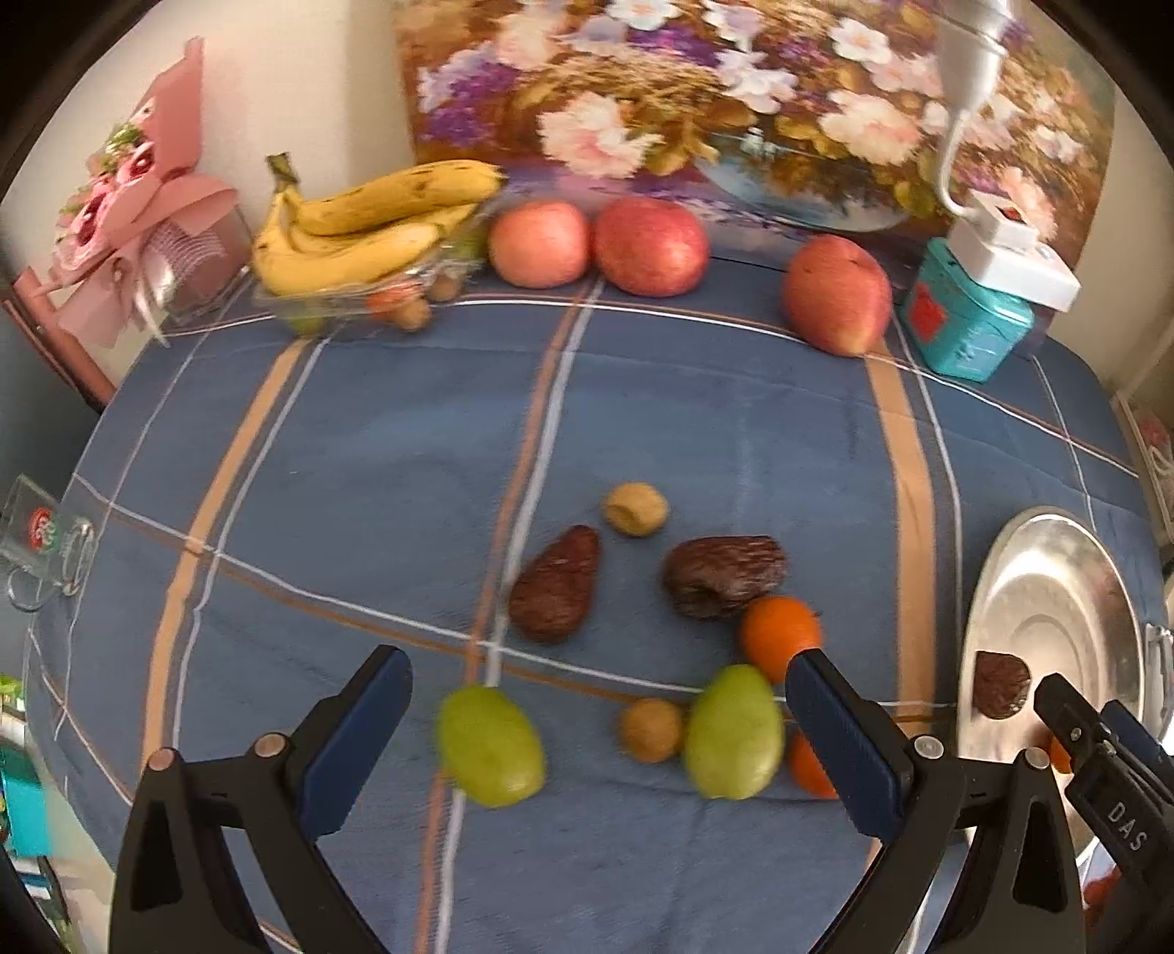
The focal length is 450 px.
Edge to edge, how wide is the wrinkled dark-brown date-like fruit at (711, 577), in meters? Just the number.
0.031
Which is closest to the camera between the teal tin at (960, 336) and the wrinkled dark-brown date-like fruit at (711, 577)?
wrinkled dark-brown date-like fruit
How far apart are the wrinkled dark-brown date-like fruit at (711, 577) and the green mango at (735, 720) in real space, point to point, in meters? Just the number.
0.054
